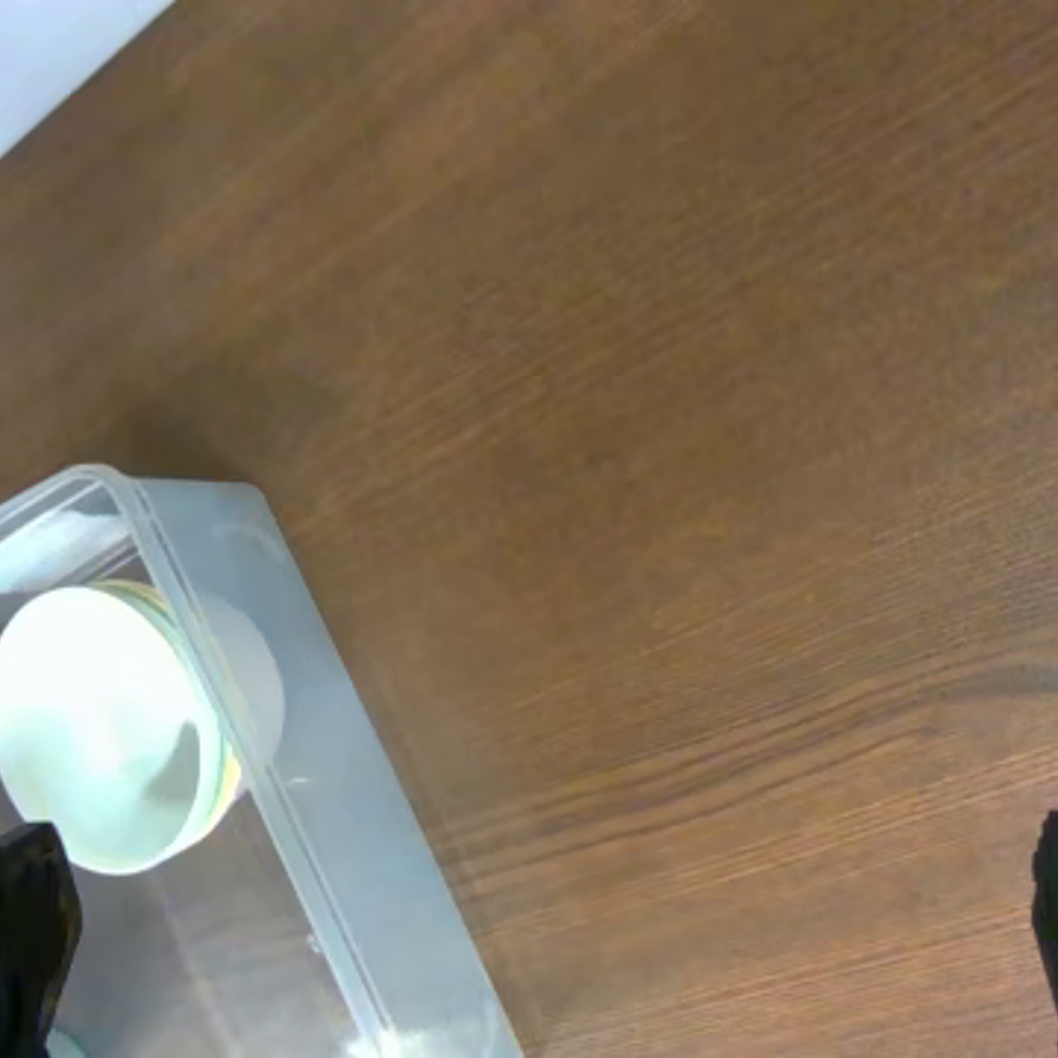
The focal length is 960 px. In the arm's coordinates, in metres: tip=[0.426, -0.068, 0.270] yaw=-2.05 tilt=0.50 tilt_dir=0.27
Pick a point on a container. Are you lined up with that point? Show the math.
Container: at (283, 944)
Spot straight below the gripper: (793, 570)
Error right in the picture ≈ -0.232 m
Error up in the picture ≈ -0.194 m
Picture right, in the arm's axes = (cos(yaw), sin(yaw)) = (cos(-2.05), sin(-2.05)) = (-0.461, -0.887)
Picture up, in the arm's axes = (-sin(yaw), cos(yaw)) = (0.887, -0.461)
Move = error right × picture right + error up × picture up = -0.232 × (-0.461, -0.887) + (-0.194) × (0.887, -0.461) = (-0.065, 0.295) m
Target = tip + move = (0.426, -0.068) + (-0.065, 0.295) = (0.361, 0.227) m
Length of the move = √((-0.065)² + 0.295²) = 0.302 m
Lined up (within 0.02 m)? 0.302 ≥ 0.02, so no
